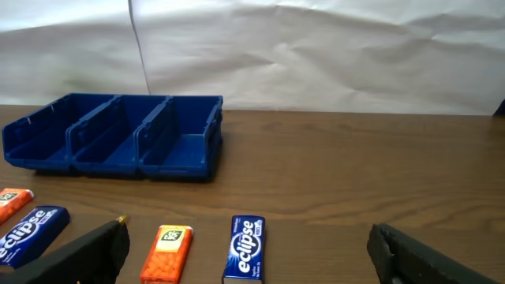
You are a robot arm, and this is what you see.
The blue tray seen at (x=102, y=134) would vanish from the frame earliest under a pan in which direction, right or left?
[1] left [2] right
Answer: 2
Gust hitting the blue tray seen at (x=102, y=134) on its outward-facing side: would it move left or right in the photo?
[1] left [2] right
Answer: 2
To push the orange box seen at (x=163, y=265) off the nearer of the photo's left and right edges, which side of it do I poke, right or left?
[1] left [2] right
Answer: 2
